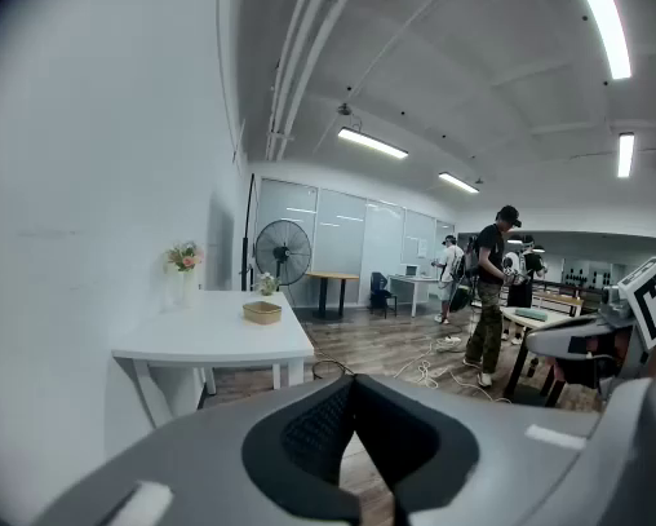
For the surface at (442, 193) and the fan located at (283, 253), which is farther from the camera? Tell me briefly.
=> The surface at (442, 193).
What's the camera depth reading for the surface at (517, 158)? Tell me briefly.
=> About 10.0 feet from the camera.
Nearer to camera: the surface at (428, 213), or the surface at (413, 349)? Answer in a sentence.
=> The surface at (413, 349) is closest.
